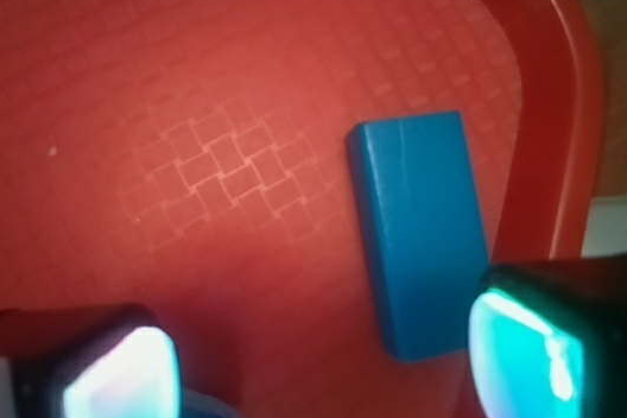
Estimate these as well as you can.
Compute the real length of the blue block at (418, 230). Around 2.3 inches.
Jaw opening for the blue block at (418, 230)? Around 1.2 inches.
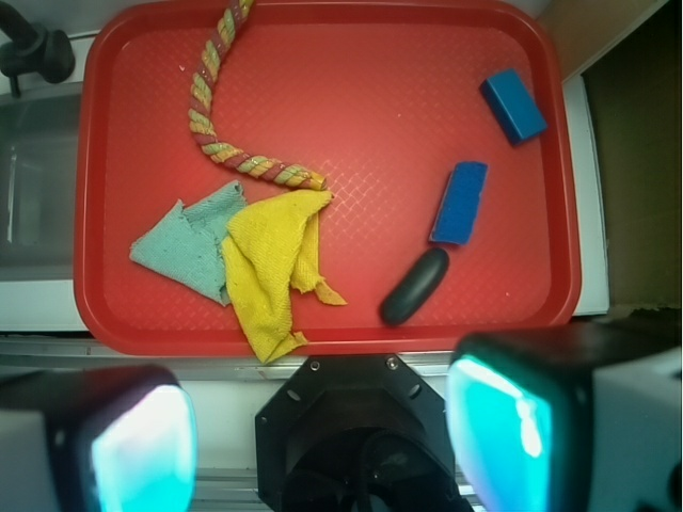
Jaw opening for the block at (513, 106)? Around 1.4 inches.
